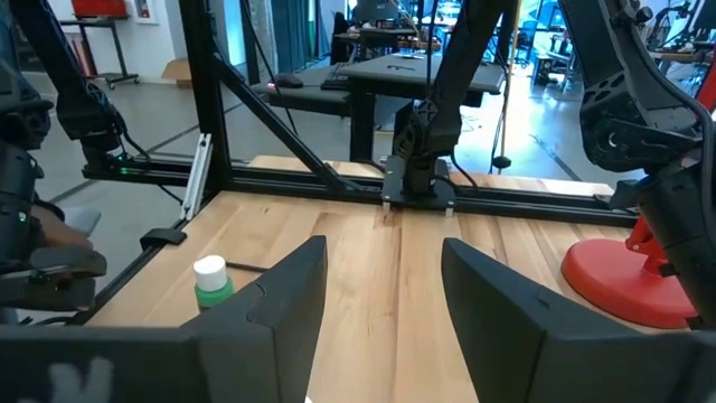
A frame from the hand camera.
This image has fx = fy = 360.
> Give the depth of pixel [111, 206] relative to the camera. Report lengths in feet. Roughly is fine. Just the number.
7
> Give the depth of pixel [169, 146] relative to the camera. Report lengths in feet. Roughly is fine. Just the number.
10
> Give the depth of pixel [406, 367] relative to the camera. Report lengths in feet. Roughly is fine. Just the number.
1
